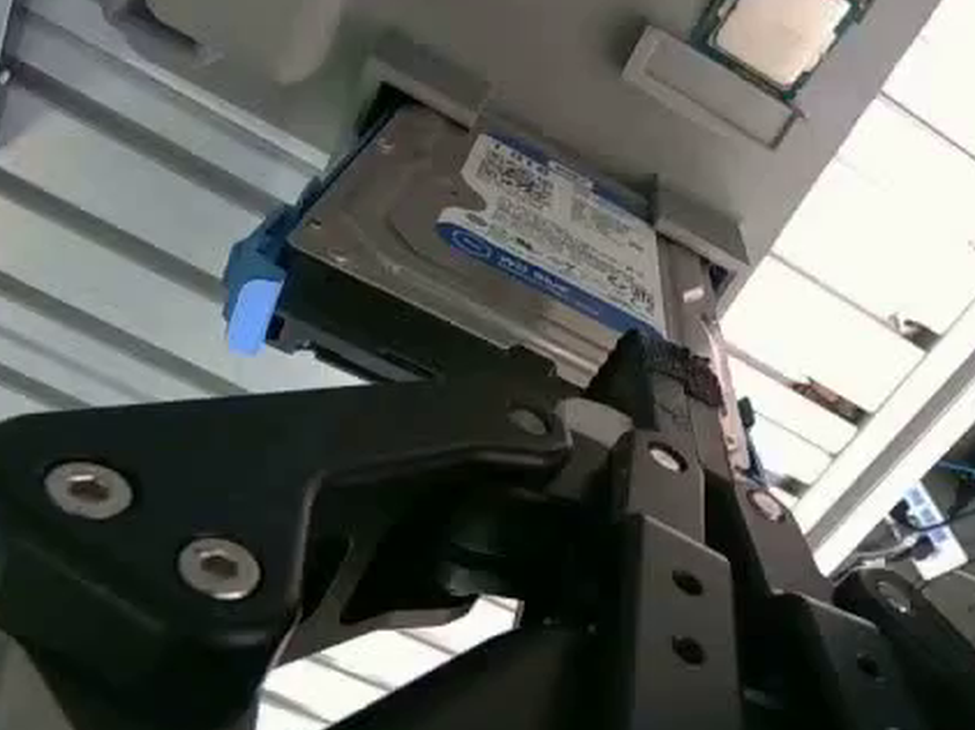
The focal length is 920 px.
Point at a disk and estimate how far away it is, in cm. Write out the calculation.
Position in the image: (530, 246)
Endpoints: (348, 167), (669, 313)
Apparent size = sqrt((669 - 348)^2 + (313 - 167)^2) = 353 px
True size: about 8.3 cm
Depth = focal length * true size / apparent size = 920 * 8.3 / 353 = 21.6 cm
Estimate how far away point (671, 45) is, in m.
0.274
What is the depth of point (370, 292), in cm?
17.1
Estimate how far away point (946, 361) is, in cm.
34.8
